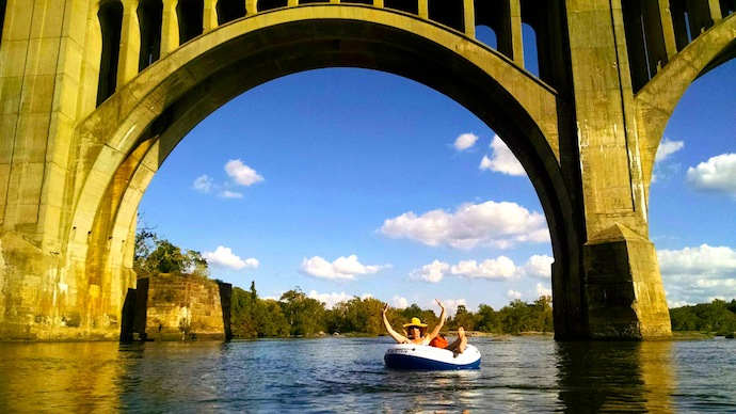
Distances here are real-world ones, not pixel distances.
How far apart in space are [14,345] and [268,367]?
11.3m

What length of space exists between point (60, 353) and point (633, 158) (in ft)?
64.6

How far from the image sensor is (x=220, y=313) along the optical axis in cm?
3419

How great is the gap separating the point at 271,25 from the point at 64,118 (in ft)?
30.2

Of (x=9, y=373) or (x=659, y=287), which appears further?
(x=659, y=287)

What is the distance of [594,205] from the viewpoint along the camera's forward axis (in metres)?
21.4

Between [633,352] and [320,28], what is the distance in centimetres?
1751

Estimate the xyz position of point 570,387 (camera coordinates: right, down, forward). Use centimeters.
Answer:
(280, 251, 821)

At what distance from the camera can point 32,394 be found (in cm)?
736

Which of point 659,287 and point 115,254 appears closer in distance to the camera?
point 659,287

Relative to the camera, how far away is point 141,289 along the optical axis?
30016 mm

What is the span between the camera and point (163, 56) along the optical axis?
81.1ft

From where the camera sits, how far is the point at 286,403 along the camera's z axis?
273 inches

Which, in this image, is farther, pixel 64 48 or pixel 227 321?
pixel 227 321

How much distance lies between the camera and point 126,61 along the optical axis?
82.8 ft

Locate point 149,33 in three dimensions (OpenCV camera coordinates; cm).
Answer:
(-1035, -822, 2808)

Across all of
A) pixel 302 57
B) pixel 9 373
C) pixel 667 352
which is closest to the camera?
pixel 9 373

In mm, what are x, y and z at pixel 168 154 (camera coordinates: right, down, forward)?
(-9927, -2621, 29375)

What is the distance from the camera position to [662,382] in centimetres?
871

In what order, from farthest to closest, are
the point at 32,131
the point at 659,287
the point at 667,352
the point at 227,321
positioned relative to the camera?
the point at 227,321 → the point at 32,131 → the point at 659,287 → the point at 667,352

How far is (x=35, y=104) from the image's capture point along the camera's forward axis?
24047 millimetres

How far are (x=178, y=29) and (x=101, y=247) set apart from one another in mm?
10197

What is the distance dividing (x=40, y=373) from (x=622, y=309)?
1692 centimetres
